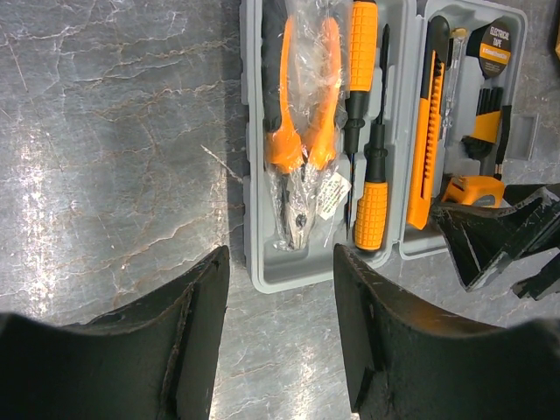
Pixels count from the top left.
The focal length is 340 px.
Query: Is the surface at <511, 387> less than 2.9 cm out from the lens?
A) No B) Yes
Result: A)
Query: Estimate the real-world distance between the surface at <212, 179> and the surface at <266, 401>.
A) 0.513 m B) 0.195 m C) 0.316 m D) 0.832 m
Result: B)
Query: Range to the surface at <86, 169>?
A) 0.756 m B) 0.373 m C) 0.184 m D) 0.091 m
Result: C)
